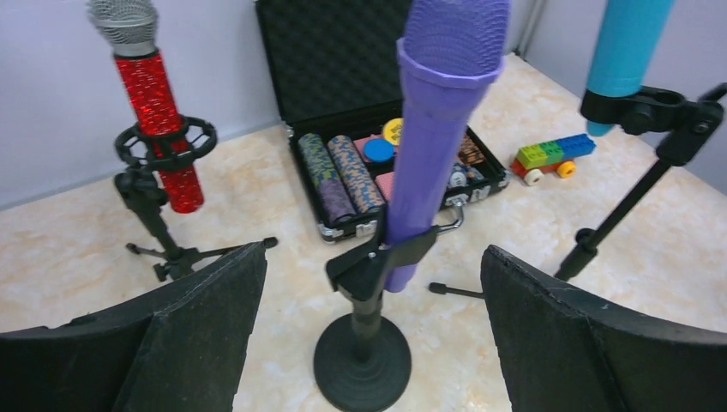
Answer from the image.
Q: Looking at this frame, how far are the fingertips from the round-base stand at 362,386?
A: 29.5 centimetres
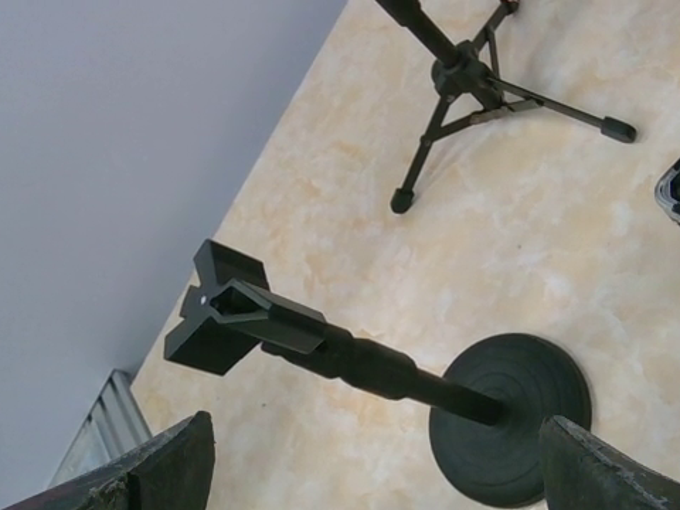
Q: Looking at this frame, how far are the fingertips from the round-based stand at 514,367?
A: 24.7 centimetres
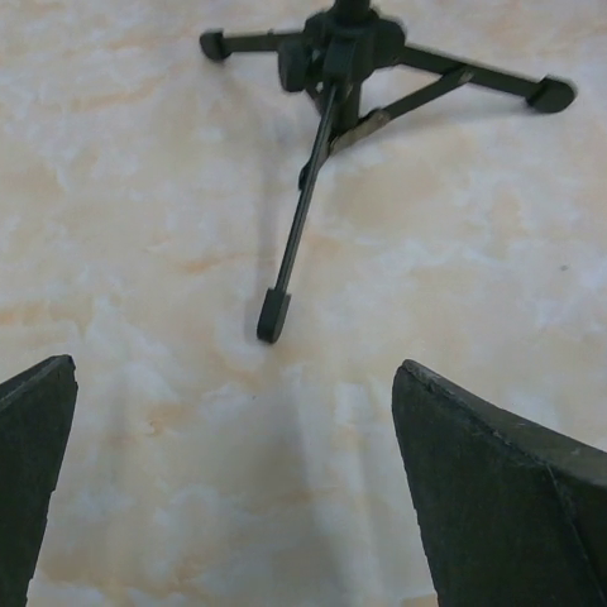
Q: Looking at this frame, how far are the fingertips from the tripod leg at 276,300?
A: 7.6 centimetres
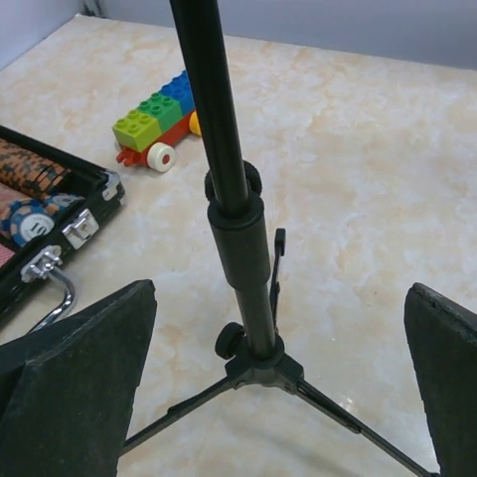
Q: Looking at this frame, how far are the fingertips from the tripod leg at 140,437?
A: 18.1 centimetres
